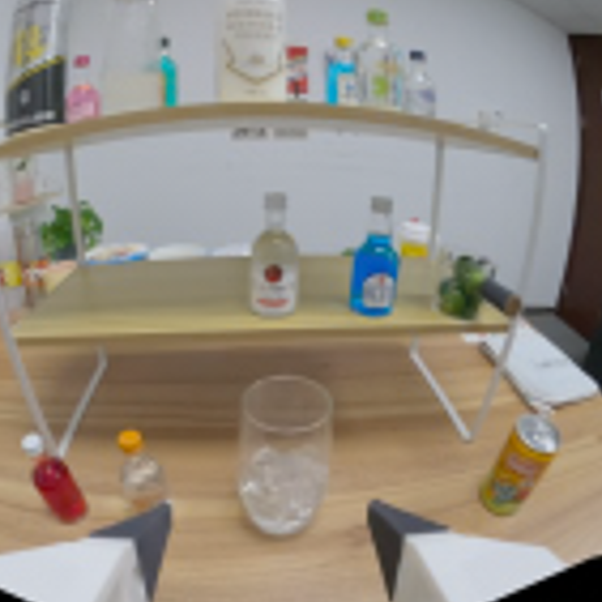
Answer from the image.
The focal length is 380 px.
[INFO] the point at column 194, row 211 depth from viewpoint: 199 centimeters.
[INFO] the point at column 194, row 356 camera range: 53 centimeters.
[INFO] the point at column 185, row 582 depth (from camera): 22 centimeters.
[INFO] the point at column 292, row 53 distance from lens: 172 centimeters.
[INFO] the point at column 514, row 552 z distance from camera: 7 centimeters.
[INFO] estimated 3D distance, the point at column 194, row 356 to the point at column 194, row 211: 163 centimeters.
